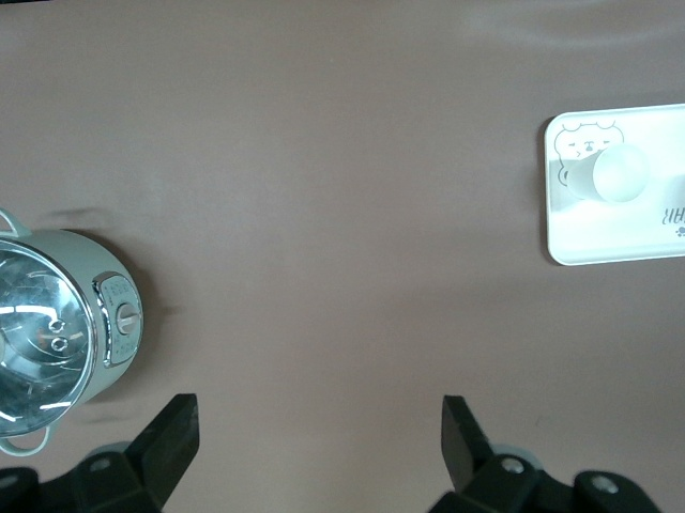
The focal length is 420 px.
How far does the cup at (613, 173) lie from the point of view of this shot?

521 millimetres.

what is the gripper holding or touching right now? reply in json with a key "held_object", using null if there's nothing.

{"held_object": null}

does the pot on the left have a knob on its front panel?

yes, there's a round knob on its control panel.

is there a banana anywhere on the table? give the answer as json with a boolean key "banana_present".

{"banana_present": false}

